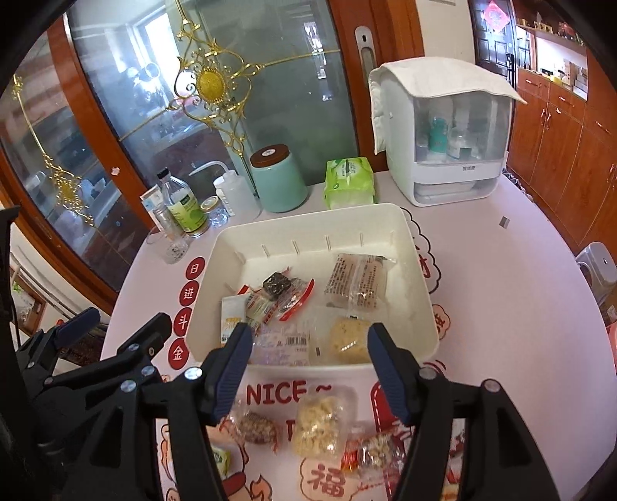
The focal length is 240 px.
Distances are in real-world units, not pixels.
### Calculate the distance from point [384, 345] to point [404, 339].
Around 232 mm

### What is the distance between the camera and point [404, 339]?
Around 297 mm

### How far is point [314, 431] from where the picture was taken?
Around 230 mm

### Point [369, 101] — depth?
Around 432 mm

### What's the additional depth of point [171, 140] compared with point [440, 184]?
Around 66 mm

